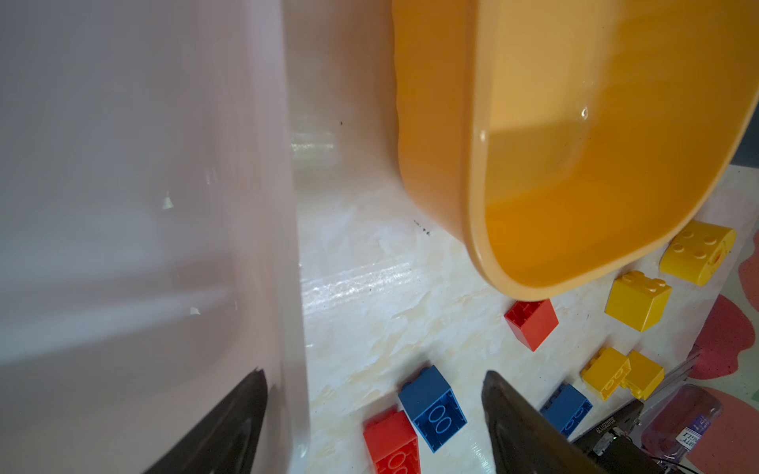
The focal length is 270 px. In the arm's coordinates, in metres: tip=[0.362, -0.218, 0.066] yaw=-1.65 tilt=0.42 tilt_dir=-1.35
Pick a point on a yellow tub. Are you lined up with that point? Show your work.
Yellow tub: at (575, 111)
Spot straight below the gripper: (332, 303)
Gap right in the image ≈ 0.152 m
Gap up in the image ≈ 0.090 m
Image right, in the arm's axes = (cos(yaw), sin(yaw)) = (cos(-1.65), sin(-1.65)) = (-0.079, -0.997)
Image up, in the arm's axes = (-sin(yaw), cos(yaw)) = (0.997, -0.079)
Move = gap right * image right + gap up * image up = 0.152 * (-0.079, -0.997) + 0.090 * (0.997, -0.079) = (0.078, -0.159) m
Target = tip + move = (0.362, -0.218) + (0.078, -0.159) = (0.440, -0.377) m
Length of the move = sqrt(0.078^2 + (-0.159)^2) = 0.177 m
Lined up (within 0.02 m)? 0.177 >= 0.02, so no
